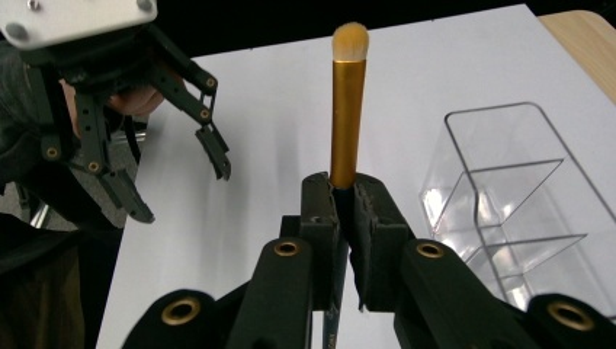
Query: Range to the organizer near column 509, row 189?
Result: 8.8 inches
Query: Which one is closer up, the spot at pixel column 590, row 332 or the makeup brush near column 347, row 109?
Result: The spot at pixel column 590, row 332
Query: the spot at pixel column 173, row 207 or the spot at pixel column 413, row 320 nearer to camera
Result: The spot at pixel column 413, row 320
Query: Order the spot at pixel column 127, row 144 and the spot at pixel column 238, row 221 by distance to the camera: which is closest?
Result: The spot at pixel column 238, row 221
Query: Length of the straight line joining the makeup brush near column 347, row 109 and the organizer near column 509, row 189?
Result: 7.9 inches
